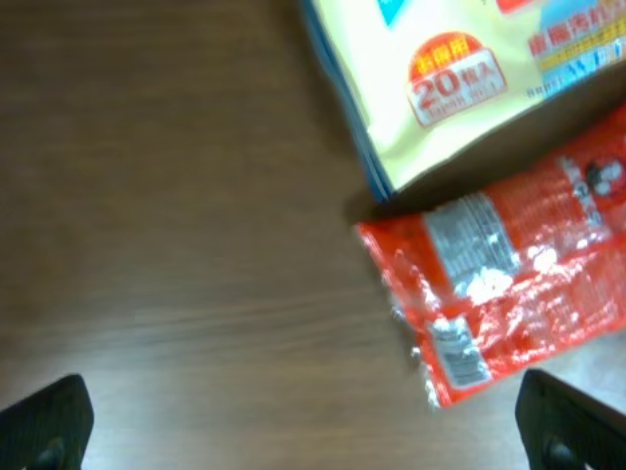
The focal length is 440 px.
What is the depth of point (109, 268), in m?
0.242
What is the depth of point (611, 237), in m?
0.196
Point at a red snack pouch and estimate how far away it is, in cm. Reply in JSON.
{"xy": [569, 255], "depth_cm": 19.9}
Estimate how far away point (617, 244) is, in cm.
19.7
